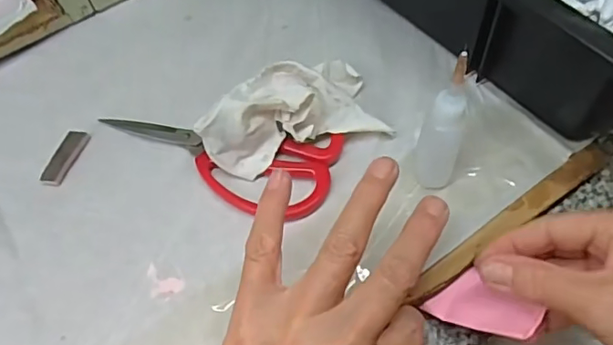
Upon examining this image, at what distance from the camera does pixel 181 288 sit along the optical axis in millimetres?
303

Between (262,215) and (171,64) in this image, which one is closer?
(262,215)

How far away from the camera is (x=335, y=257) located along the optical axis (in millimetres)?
230

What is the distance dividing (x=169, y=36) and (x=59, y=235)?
0.174 meters

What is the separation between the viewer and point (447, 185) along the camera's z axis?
330 millimetres

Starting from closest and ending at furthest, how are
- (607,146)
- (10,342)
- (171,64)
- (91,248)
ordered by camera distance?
(10,342) < (91,248) < (607,146) < (171,64)

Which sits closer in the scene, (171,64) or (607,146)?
(607,146)

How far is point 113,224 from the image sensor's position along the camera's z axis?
33.3cm

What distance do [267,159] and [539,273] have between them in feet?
0.545

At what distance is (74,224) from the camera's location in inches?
13.17

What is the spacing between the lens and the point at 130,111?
15.05 inches

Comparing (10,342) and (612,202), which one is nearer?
(10,342)

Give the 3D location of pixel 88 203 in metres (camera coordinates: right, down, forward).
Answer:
(-0.139, 0.020, 0.343)

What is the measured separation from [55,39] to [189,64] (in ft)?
0.419

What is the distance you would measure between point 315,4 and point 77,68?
0.192 m

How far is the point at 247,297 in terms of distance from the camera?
0.231 m

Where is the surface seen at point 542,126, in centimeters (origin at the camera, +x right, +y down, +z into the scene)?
(15.6, -3.0, 35.5)

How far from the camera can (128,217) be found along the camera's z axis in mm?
335

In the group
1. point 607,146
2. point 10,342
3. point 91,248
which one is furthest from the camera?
point 607,146

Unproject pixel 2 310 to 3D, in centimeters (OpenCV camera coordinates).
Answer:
(-17.3, 7.8, 30.5)

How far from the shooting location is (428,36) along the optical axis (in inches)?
16.01

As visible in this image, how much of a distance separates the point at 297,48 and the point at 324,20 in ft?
0.127

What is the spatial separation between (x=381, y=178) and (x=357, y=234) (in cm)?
3.1
